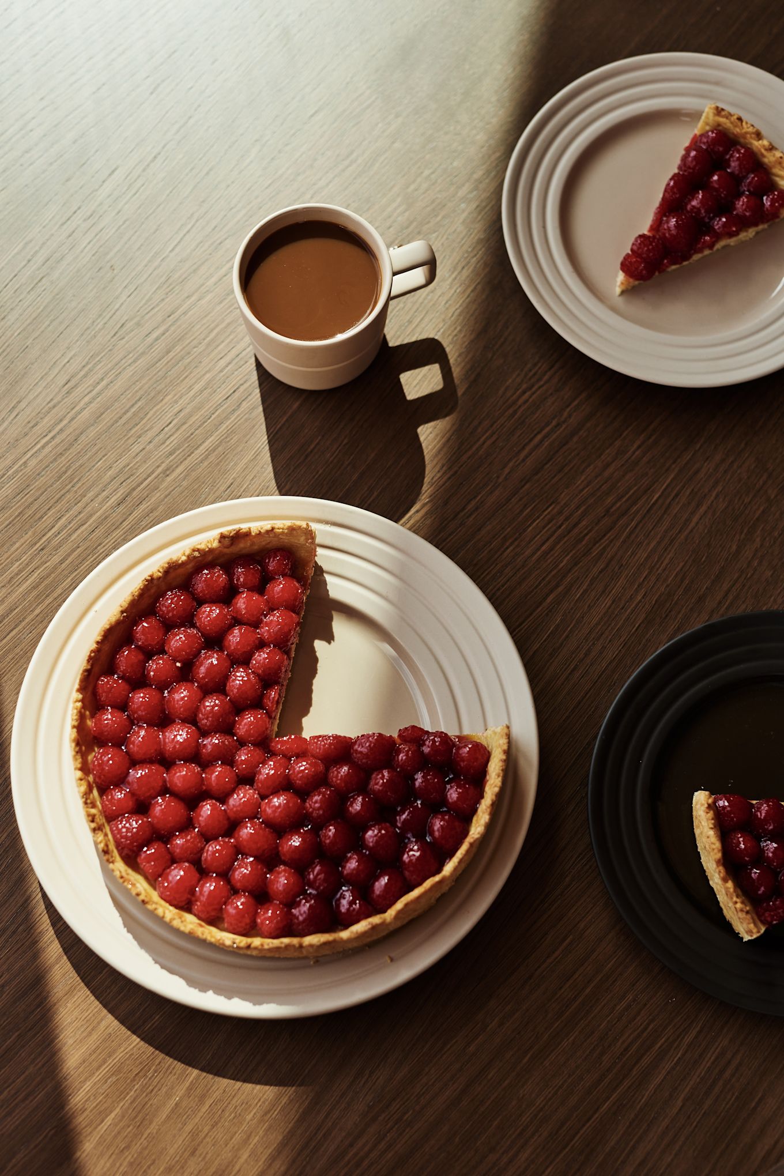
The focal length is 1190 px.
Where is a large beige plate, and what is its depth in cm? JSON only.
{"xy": [335, 685], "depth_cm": 67.2}
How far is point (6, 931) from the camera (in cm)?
65.2
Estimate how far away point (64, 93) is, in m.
0.758
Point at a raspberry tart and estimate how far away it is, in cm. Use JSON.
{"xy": [255, 784], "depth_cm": 62.2}
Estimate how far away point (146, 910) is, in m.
0.618
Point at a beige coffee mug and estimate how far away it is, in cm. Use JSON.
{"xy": [347, 343], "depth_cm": 64.8}
